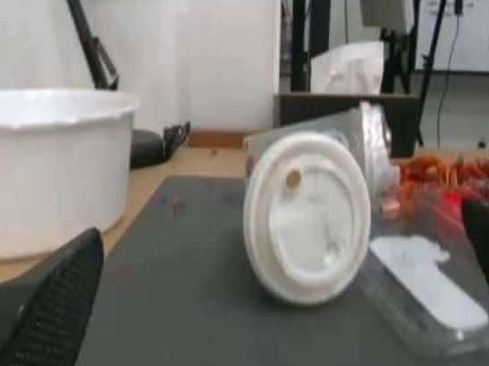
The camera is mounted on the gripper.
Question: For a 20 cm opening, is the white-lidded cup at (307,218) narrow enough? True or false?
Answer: True

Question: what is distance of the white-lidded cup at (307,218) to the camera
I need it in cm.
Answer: 28.8

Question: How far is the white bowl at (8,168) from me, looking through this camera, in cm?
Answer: 33.5

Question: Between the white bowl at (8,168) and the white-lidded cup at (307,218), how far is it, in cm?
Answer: 23.1

